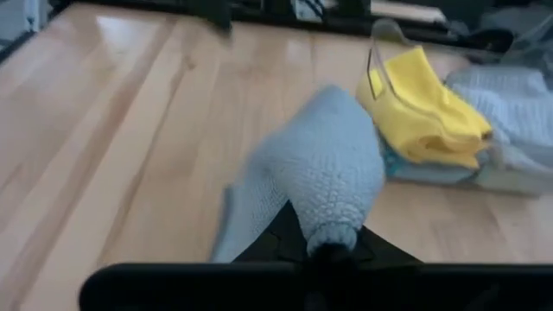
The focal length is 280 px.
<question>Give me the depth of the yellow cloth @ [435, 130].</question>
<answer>26.2 centimetres</answer>
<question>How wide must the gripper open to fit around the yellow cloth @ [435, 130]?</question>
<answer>12.5 centimetres</answer>
